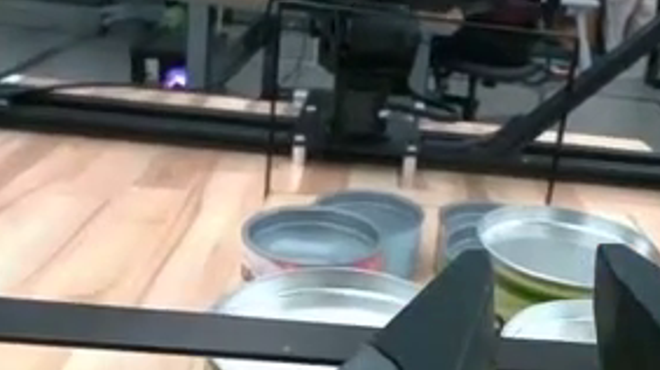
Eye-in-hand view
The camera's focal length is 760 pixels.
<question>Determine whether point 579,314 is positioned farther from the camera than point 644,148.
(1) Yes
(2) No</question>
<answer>(2)</answer>
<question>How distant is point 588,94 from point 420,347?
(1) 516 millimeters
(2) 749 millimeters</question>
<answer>(2)</answer>
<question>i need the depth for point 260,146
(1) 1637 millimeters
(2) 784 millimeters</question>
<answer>(2)</answer>
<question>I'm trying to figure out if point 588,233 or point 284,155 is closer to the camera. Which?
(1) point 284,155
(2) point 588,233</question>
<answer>(2)</answer>
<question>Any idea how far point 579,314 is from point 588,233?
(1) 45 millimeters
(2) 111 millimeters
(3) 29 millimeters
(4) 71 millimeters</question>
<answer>(4)</answer>
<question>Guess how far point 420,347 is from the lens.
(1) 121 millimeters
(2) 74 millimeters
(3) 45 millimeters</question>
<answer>(2)</answer>
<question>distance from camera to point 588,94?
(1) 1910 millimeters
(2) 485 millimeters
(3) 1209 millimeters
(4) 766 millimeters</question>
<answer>(4)</answer>
